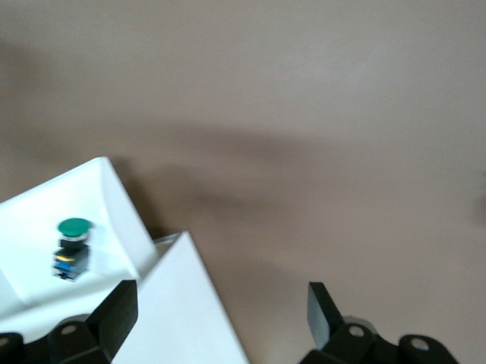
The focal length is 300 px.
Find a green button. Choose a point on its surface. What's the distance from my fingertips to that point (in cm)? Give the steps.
Where the fingertips would meet: pixel (225, 290), depth ≈ 16.4 cm
Green button: pixel (71, 227), depth ≈ 38.3 cm
Ahead = object depth − fingertip depth = 38.3 − 16.4 = 21.9 cm
Right of the fingertips ≈ -21.6 cm
Down from the fingertips ≈ -0.1 cm
Distance = √(ahead² + right² + down²) = √(21.9² + (-21.6)² + (-0.1)²) = 30.8 cm
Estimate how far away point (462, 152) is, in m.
0.383
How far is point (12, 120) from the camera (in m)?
0.464
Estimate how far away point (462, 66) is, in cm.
35.6
